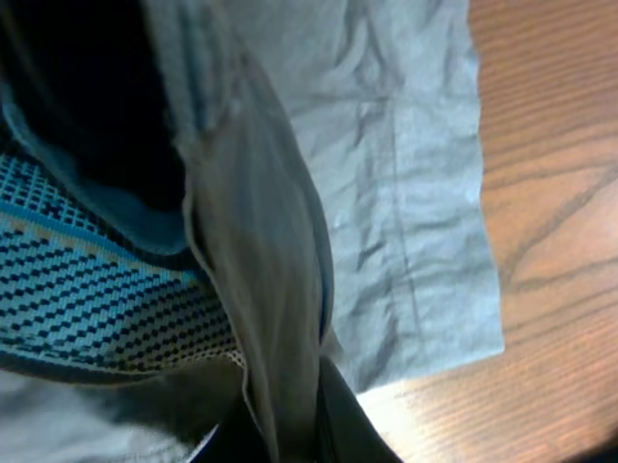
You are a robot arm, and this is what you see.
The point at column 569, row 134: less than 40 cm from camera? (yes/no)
Yes.
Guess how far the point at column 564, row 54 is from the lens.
22.3 cm.
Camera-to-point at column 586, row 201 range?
24.9 cm.
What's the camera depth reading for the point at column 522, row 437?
28.2 cm.
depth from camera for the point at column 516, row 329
26.0 cm.
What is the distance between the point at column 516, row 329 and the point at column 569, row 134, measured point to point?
11.8 cm.
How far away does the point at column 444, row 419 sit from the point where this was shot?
26.2 cm.
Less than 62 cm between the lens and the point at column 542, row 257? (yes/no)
Yes.
